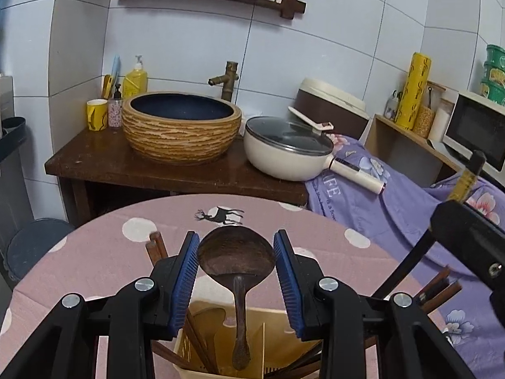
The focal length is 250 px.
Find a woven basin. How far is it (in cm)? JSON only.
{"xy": [171, 127], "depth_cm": 62.7}
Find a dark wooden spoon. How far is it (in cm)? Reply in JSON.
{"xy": [232, 254], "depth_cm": 11.5}
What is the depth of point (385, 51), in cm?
98.0
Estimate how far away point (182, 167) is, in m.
0.72
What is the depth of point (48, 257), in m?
0.34
